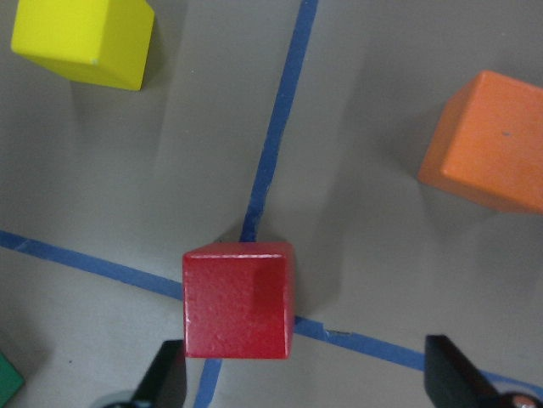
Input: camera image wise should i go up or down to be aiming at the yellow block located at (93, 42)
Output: Up.
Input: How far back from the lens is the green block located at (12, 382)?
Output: About 240 millimetres.
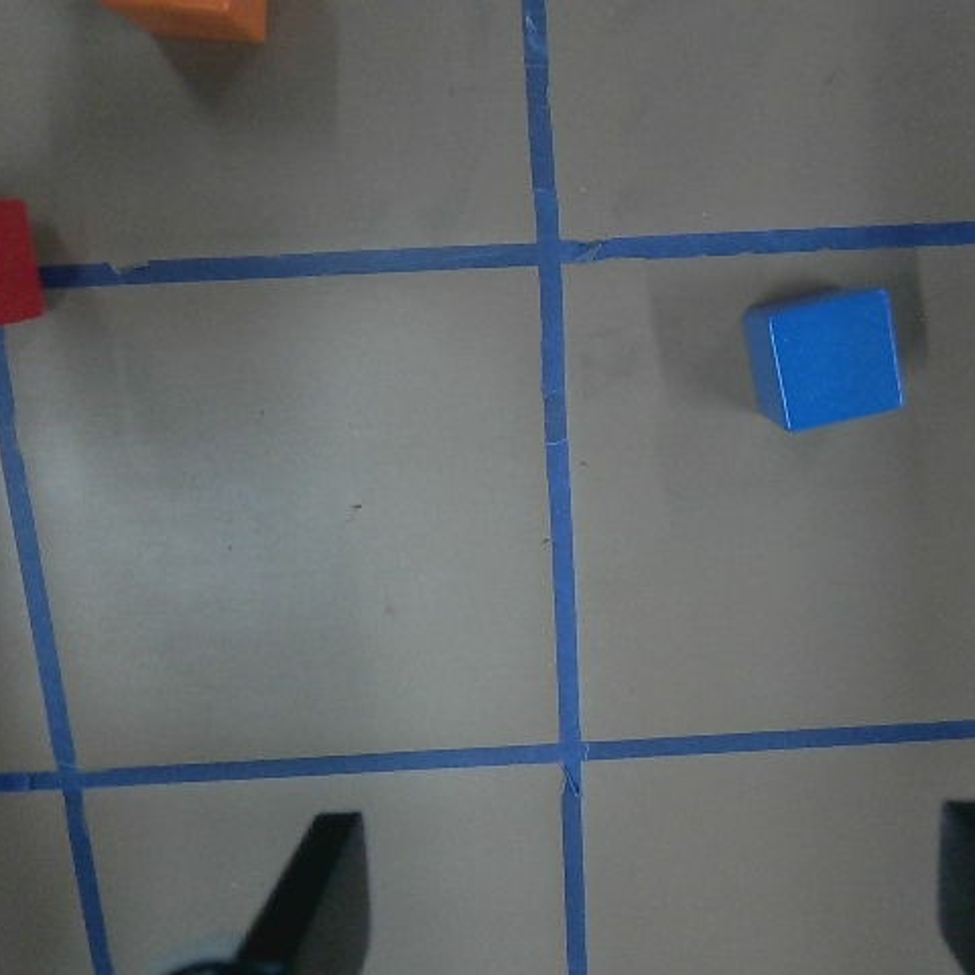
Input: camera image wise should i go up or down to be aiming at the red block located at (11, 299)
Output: Up.
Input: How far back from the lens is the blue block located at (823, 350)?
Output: About 379 millimetres.
